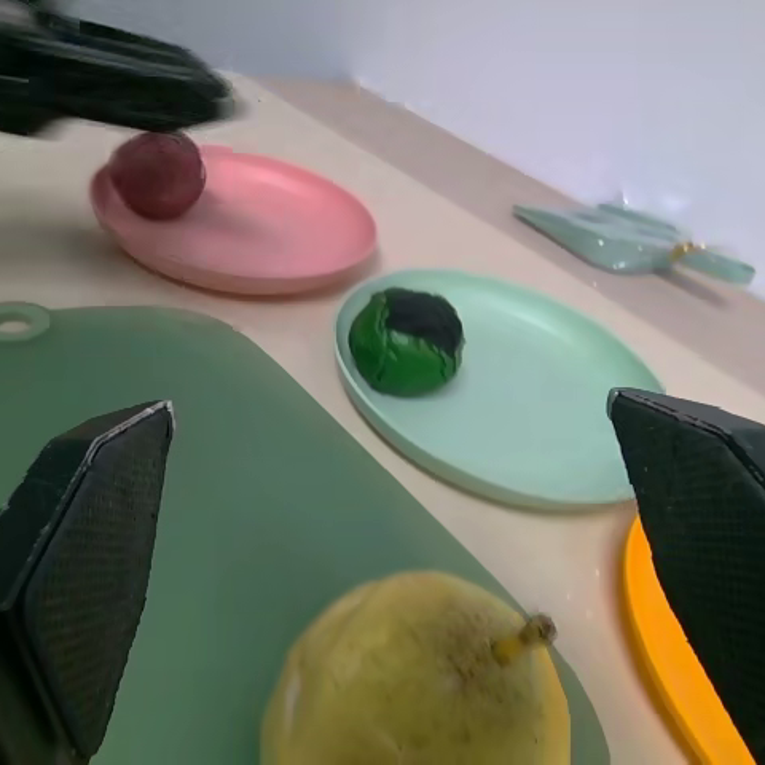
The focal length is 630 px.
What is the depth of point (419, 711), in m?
0.126
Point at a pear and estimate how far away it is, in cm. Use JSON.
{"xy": [418, 670], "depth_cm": 13.1}
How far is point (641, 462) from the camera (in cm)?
9.2
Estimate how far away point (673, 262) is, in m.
0.560
